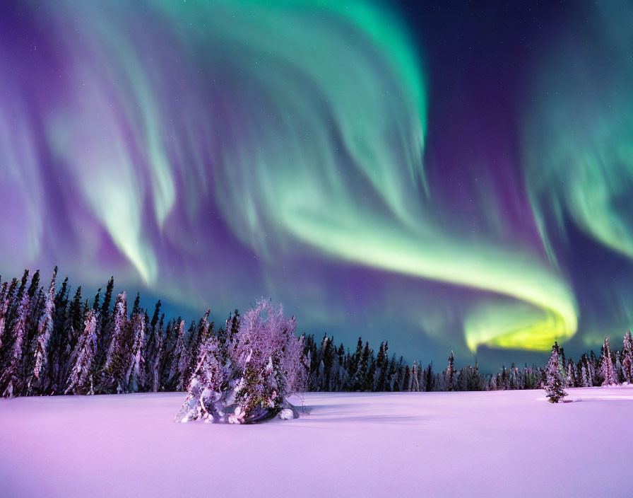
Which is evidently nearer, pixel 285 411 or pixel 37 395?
pixel 285 411

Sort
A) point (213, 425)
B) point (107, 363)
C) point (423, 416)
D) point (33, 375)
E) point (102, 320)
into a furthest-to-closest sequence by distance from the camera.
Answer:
1. point (102, 320)
2. point (107, 363)
3. point (33, 375)
4. point (423, 416)
5. point (213, 425)

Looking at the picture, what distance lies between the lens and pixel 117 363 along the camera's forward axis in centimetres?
4894

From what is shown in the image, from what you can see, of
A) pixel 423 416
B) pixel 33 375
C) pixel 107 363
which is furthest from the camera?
pixel 107 363

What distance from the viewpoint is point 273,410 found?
1786 cm

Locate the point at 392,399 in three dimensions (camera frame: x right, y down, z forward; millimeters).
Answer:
(7125, 14083, 34000)

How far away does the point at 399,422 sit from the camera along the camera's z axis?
635 inches

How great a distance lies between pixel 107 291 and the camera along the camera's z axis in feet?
230

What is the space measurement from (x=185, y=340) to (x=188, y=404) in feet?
206

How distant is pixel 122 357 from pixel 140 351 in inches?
102

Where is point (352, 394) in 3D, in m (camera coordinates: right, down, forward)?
(4.54, 18.48, 46.12)

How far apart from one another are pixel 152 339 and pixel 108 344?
44.8 ft

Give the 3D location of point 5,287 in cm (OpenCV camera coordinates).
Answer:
(-5265, 651, 6131)

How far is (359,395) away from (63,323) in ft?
159

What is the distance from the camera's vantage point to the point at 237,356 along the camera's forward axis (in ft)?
61.3

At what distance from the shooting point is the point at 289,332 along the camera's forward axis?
19734 millimetres

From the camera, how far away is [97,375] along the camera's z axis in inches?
1869

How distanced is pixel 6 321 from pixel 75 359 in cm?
908

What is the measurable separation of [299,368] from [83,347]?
38.4m

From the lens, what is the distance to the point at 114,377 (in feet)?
159

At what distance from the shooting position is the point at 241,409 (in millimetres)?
16375

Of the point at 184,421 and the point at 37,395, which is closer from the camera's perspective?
the point at 184,421

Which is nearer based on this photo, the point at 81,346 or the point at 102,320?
the point at 81,346
